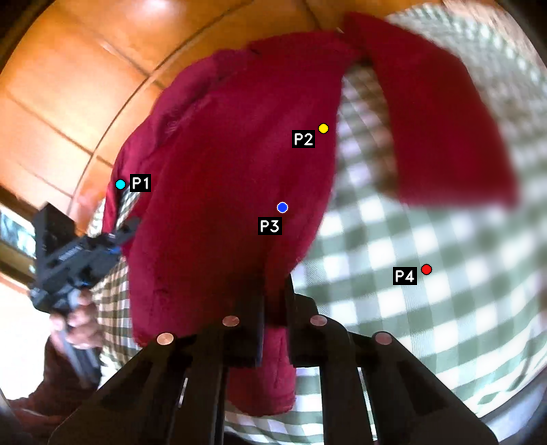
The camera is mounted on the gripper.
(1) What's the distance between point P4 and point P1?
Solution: 581 mm
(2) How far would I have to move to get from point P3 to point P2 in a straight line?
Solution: 79 mm
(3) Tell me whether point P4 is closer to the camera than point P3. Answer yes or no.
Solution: Yes
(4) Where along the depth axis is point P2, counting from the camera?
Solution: 151 mm
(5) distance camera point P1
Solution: 417 mm
